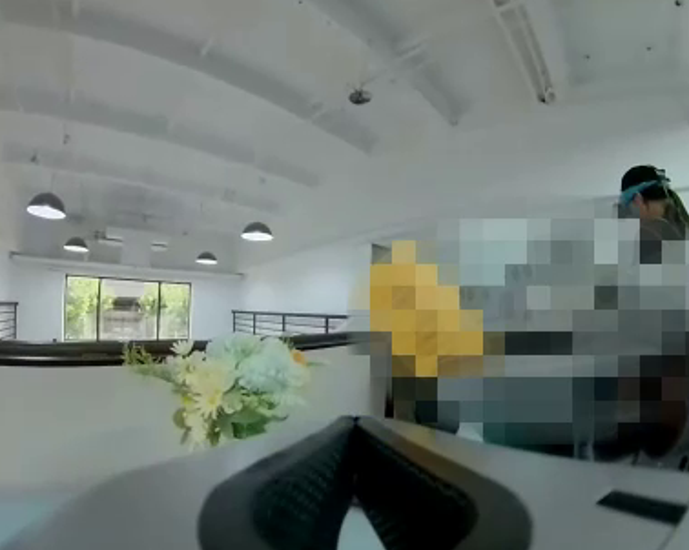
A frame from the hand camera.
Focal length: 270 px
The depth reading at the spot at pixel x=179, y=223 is 5.5 m.
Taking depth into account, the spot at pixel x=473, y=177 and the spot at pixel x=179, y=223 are 5.7 m apart.
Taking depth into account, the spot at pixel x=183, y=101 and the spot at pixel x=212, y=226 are 3.2 m apart.
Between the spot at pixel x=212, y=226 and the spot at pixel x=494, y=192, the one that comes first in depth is the spot at pixel x=494, y=192.
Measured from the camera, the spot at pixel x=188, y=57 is 2.2 m away.
